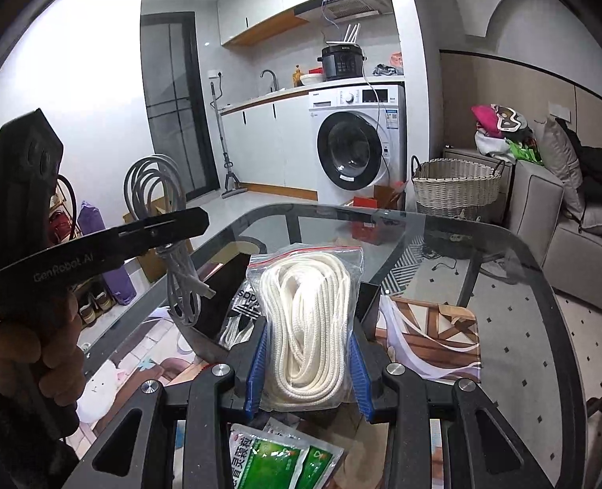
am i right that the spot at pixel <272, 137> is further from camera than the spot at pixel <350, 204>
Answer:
Yes
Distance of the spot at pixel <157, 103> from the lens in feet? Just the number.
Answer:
5.4
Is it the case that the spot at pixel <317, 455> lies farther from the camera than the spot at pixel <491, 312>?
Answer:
No
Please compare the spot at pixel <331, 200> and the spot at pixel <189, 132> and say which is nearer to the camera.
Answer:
spot at pixel <331, 200>
